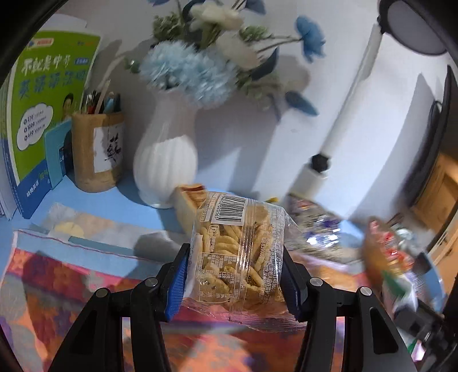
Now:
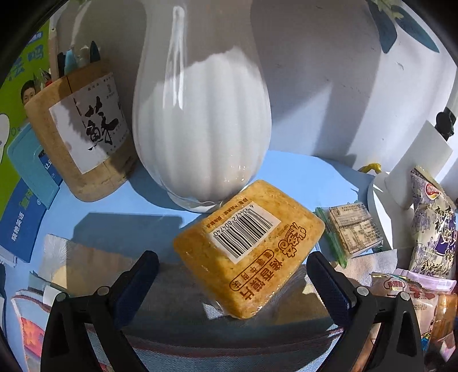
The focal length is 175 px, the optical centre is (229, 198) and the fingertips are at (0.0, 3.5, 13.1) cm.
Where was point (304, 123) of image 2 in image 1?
[222, 170]
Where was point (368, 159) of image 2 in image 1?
[270, 195]
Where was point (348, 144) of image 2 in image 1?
[252, 184]
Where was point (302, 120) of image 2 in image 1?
[221, 168]
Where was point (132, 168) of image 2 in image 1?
[119, 180]
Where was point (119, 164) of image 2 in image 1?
[115, 174]
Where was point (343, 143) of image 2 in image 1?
[249, 183]
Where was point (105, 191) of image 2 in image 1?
[103, 187]
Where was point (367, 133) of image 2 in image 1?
[267, 176]
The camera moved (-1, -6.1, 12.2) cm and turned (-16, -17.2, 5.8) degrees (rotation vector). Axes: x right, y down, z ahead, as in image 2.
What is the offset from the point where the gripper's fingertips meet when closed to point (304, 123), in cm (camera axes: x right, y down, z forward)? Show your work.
Same point in image 1: (222, 170)
Lens distortion: too large to triangulate
Estimated depth ≈ 16.2 cm
Right of the camera ≈ 8.0 cm
Down from the camera ≈ -8.0 cm
From the fingertips = (right, down, depth) - fingertips = (8.0, -8.0, 16.2) - (0.0, 3.5, 13.1) = (8.0, -11.5, 3.1) cm
Between the fingers? no
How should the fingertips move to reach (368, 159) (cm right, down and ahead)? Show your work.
Same point in image 1: (270, 195)
Lens distortion: too large to triangulate
Estimated depth ≈ 18.1 cm
Right of the camera ≈ 19.2 cm
Down from the camera ≈ -5.5 cm
From the fingertips = (right, down, depth) - fingertips = (19.2, -5.5, 18.1) - (0.0, 3.5, 13.1) = (19.2, -9.0, 5.0) cm
Between the fingers? no
